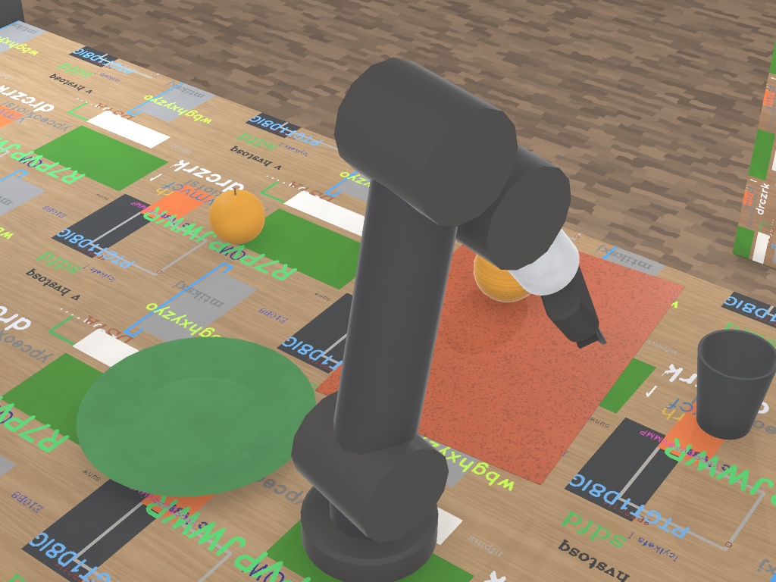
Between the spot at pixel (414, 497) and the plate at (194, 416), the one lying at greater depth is the plate at (194, 416).
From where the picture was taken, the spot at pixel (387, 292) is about 104 centimetres away.
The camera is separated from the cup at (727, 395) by 129 centimetres.
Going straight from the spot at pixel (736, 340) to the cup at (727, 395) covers 8 centimetres.
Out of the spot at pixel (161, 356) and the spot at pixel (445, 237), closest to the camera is the spot at pixel (445, 237).
